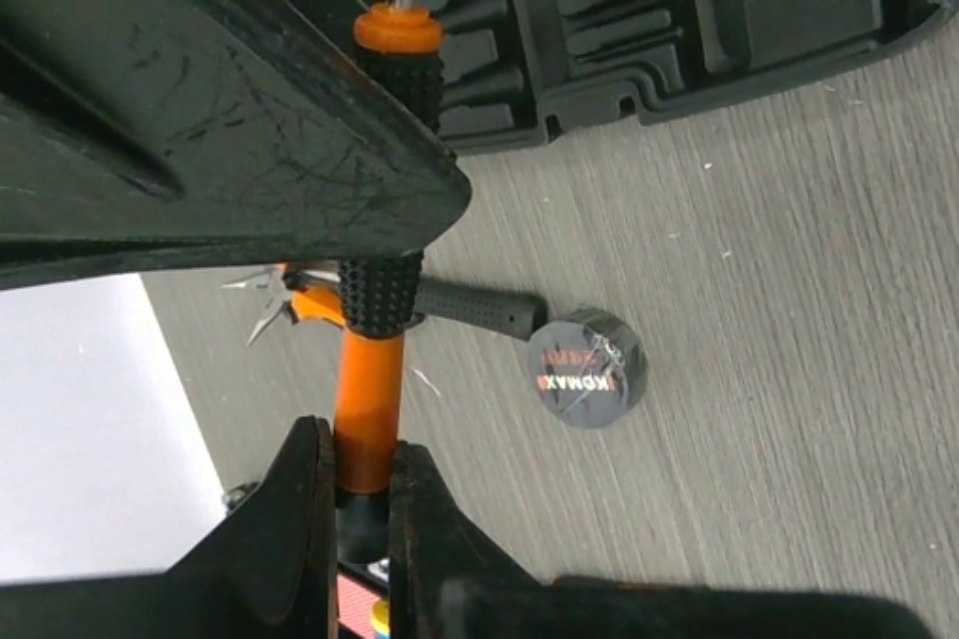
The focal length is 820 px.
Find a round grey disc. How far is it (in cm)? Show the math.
Pixel: (585, 347)
Opposite edges: (557, 319), (619, 416)
Span in pixels = sqrt((619 - 557)**2 + (416 - 319)**2) = 115 px
Actual span ~ 5.0 cm
Distance from the camera = focal length * actual span / span in pixels = 820 * 5.0 / 115 = 35.7 cm
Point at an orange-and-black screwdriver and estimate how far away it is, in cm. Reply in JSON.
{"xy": [396, 27], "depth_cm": 10.0}
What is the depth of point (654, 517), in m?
0.388
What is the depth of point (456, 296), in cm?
41.5
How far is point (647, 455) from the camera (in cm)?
37.7
